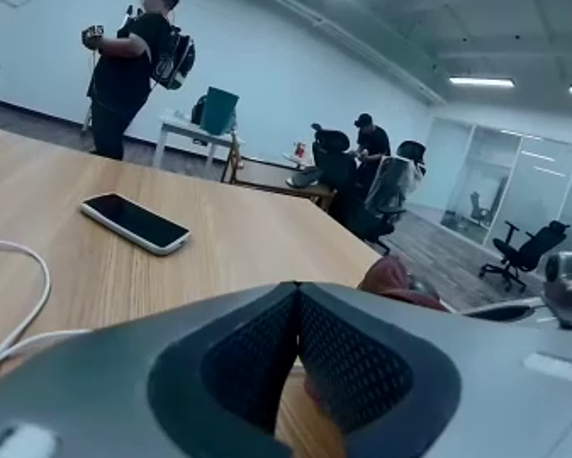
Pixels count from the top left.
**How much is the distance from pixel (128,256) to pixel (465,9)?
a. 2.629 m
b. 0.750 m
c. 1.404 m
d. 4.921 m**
d.

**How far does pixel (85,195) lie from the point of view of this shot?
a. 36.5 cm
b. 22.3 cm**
a.

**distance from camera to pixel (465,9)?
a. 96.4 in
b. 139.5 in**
a.

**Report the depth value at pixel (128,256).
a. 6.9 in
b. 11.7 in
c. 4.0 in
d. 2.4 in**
b.

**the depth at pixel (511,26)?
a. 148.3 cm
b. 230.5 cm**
b.

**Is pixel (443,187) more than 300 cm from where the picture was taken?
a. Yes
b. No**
a.

